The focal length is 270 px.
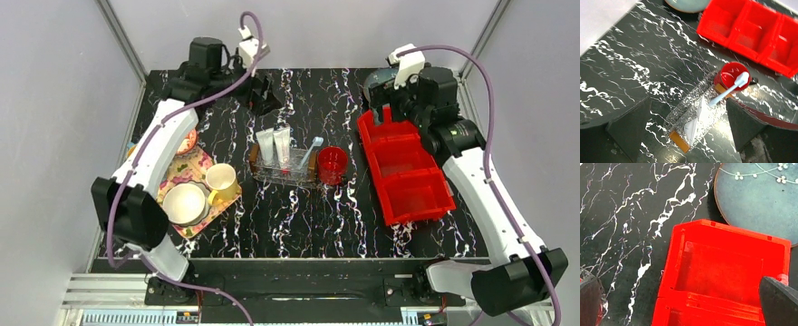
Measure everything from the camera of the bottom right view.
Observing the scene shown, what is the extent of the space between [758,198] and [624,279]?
0.287 m

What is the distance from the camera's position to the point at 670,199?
501 millimetres

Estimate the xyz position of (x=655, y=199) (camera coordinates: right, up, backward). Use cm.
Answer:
(-6.0, 8.1, -49.6)

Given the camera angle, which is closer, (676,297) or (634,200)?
(676,297)

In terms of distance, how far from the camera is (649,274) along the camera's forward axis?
1.479 feet

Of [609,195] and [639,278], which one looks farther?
[609,195]

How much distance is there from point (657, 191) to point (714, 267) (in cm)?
17.3

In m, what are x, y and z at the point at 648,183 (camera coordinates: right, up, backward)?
(-0.075, 0.112, -0.503)

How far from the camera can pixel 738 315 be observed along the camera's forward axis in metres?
0.372

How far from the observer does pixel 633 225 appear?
473 millimetres

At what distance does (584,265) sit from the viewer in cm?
43.8

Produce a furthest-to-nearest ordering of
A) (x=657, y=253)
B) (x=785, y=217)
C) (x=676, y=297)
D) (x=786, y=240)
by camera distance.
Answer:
(x=785, y=217)
(x=657, y=253)
(x=786, y=240)
(x=676, y=297)

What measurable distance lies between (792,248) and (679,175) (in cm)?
25.1

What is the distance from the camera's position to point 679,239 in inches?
17.10

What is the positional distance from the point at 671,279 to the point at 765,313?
0.902 ft

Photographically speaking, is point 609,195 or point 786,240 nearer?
point 786,240

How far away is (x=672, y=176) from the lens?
1.693 feet

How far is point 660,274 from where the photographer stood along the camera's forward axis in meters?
0.454

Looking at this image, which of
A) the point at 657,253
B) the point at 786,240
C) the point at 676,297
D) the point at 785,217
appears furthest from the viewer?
the point at 785,217

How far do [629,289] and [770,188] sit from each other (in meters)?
0.326

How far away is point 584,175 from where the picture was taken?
1.599 feet

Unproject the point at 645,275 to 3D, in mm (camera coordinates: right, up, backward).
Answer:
(-72, -51, -449)
